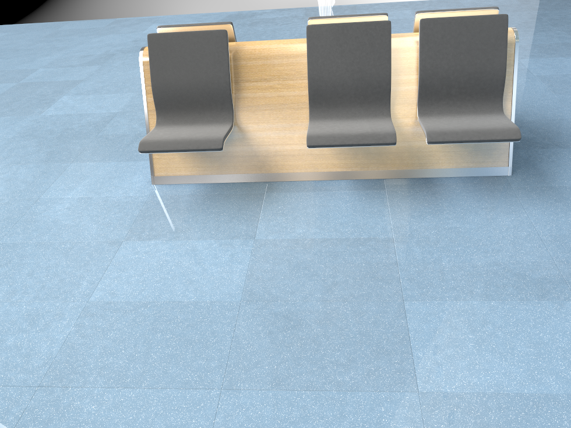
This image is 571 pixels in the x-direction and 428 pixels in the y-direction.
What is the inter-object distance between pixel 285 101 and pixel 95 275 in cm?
151

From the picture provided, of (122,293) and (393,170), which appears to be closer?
(122,293)

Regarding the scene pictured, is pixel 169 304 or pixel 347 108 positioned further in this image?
pixel 347 108

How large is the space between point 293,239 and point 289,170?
670 millimetres

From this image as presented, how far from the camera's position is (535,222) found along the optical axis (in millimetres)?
2730

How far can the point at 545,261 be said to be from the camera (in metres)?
2.46

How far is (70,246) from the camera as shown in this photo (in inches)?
113

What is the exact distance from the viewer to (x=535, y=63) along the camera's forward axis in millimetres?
4879

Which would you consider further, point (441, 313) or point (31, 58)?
point (31, 58)

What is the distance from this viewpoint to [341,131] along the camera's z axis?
2.91 metres

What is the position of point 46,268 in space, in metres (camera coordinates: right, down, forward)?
(-1.25, 0.28, 2.71)

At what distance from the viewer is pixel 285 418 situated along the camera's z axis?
6.04ft

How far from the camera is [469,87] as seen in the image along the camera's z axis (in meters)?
3.02

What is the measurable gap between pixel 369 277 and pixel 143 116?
9.29 feet

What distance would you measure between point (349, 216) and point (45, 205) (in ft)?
6.28

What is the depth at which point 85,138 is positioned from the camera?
13.6 feet

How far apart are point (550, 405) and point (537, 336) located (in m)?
0.33

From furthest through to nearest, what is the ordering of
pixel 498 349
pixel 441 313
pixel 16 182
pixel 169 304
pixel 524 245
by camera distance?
pixel 16 182 → pixel 524 245 → pixel 169 304 → pixel 441 313 → pixel 498 349

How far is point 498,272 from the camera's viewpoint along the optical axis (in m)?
2.42

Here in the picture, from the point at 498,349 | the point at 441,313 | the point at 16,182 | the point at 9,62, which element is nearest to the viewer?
the point at 498,349

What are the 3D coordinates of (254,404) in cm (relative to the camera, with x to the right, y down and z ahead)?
(-11, 70, 190)

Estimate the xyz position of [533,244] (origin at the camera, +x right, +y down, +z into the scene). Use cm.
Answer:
(124, 15, 257)

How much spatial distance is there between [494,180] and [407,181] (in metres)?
0.52
